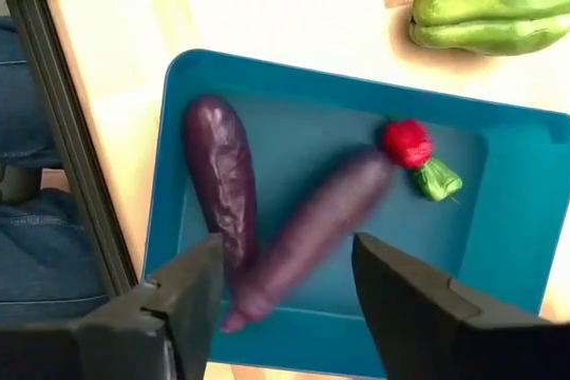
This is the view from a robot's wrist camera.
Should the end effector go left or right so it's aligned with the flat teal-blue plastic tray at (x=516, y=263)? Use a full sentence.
Compared with the jaws, the flat teal-blue plastic tray at (x=516, y=263) is off to the right.
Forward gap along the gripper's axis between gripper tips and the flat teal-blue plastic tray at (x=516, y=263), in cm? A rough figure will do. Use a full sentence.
Measured along the approach axis, the fingertips are short of the flat teal-blue plastic tray at (x=516, y=263) by 11 centimeters.
